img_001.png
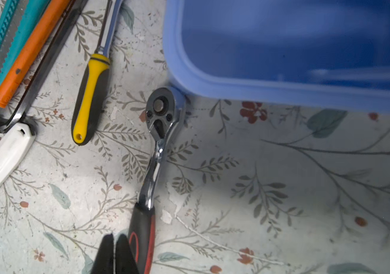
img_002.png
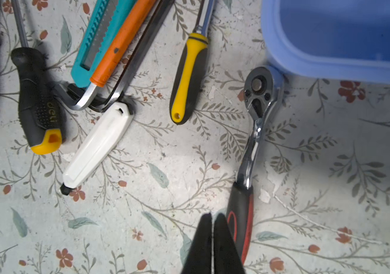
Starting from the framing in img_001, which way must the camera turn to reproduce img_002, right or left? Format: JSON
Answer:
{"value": "left"}
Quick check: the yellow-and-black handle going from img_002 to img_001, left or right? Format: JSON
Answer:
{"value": "left"}
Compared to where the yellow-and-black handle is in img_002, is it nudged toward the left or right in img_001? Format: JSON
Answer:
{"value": "left"}
